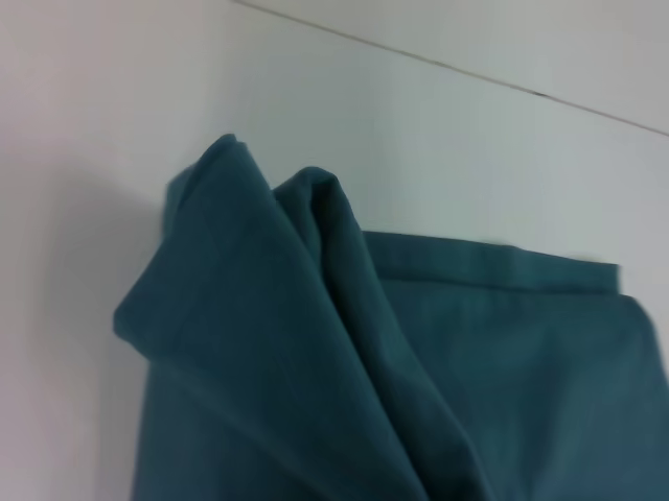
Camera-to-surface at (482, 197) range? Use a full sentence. Relative to the camera, the surface at (482, 197) sits at a depth of 17.3 inches.
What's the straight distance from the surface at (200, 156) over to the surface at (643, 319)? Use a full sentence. The surface at (643, 319) lies at a distance from the surface at (200, 156) of about 13.9 inches.
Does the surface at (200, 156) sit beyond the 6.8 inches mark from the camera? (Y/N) Y
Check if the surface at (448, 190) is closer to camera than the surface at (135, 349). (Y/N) N
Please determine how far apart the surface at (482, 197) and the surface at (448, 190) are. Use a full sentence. The surface at (448, 190) lies at a distance from the surface at (482, 197) of about 1.2 inches.
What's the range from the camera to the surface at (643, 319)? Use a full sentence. In this image, the depth of the surface at (643, 319) is roughly 18.9 inches.
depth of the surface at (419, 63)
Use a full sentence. The distance from the camera to the surface at (419, 63) is 17.5 inches.
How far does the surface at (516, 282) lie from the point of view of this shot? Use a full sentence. From where the picture was taken, the surface at (516, 282) is about 16.9 inches away.
